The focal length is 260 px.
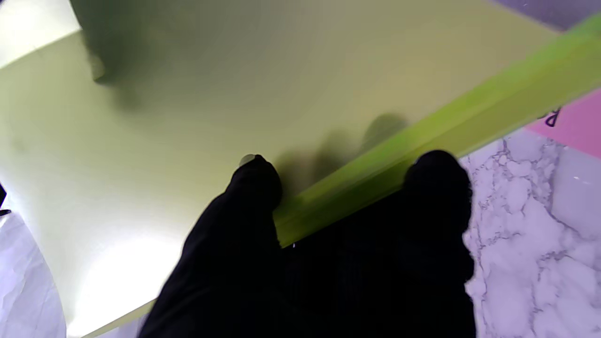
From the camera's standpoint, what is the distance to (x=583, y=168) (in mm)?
186

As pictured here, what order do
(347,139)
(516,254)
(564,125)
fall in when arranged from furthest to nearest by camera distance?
(516,254)
(564,125)
(347,139)

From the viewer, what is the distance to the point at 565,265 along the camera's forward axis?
0.22 metres

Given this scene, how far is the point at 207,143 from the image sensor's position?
139 millimetres

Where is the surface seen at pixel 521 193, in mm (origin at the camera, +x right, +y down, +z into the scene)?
(215, 13, 241)

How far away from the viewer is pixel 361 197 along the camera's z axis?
0.315 feet

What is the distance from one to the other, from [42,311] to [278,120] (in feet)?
2.51

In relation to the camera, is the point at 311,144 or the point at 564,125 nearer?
the point at 311,144

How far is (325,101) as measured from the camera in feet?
0.40

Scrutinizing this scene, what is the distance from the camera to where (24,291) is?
0.59 metres

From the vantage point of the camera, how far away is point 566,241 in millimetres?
212

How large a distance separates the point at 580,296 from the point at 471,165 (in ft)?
0.48

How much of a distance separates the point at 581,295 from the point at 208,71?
1.105ft

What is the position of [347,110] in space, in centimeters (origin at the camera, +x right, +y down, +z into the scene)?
(2.4, -3.2, 11.9)

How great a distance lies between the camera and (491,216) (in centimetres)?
28.5

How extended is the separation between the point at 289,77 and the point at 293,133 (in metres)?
0.03

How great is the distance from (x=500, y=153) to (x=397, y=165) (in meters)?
0.23

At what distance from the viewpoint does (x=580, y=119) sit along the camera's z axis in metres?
0.18

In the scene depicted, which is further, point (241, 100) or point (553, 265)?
point (553, 265)

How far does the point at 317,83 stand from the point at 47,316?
0.77 meters

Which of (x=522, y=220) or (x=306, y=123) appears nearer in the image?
(x=306, y=123)

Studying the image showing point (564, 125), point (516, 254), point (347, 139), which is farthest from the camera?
point (516, 254)

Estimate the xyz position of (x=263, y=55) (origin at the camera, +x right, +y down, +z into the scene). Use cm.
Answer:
(-1.7, -6.6, 13.5)
